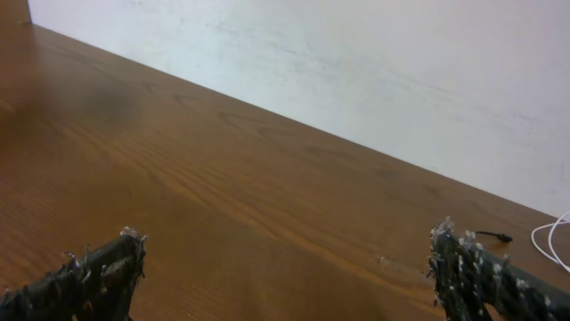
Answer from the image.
the wooden side board at [286, 217] L-R distance from jaws - 0.3 cm right
